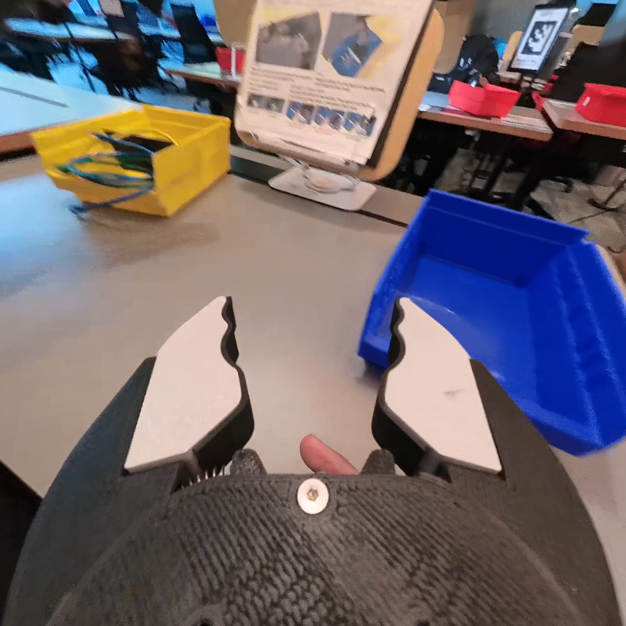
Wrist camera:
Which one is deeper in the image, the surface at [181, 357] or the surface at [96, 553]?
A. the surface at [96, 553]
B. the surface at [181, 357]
B
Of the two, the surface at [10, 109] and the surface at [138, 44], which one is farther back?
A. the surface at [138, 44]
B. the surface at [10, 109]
A
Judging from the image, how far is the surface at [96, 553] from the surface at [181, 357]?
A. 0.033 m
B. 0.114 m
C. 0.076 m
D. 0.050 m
D
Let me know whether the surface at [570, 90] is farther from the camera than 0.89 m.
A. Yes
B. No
A
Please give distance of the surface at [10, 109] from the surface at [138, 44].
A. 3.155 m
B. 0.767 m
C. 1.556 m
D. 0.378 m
A
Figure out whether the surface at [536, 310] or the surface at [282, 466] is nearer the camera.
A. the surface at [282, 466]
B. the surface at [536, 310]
A
